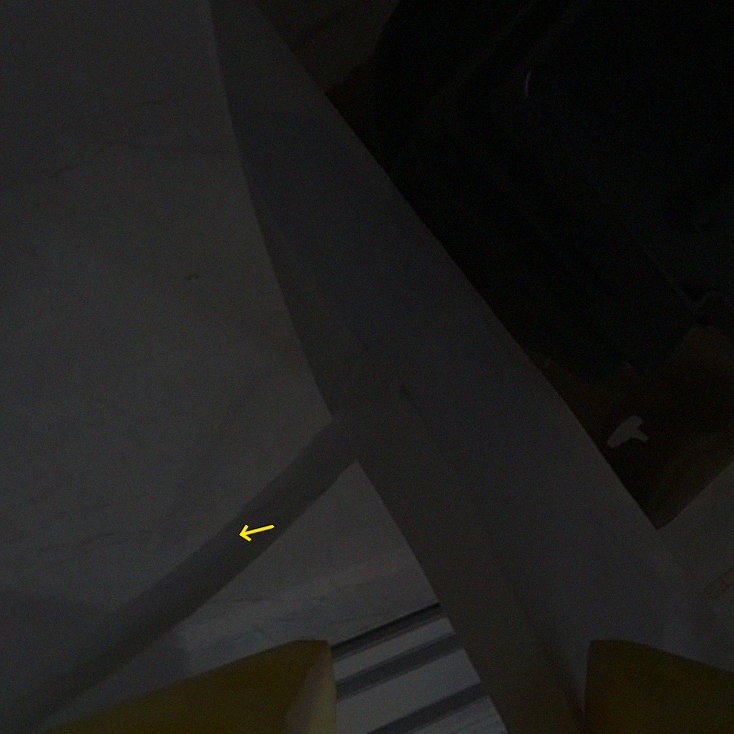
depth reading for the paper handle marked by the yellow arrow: 31.1 centimeters.
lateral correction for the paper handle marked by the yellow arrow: 9.1 centimeters to the left.
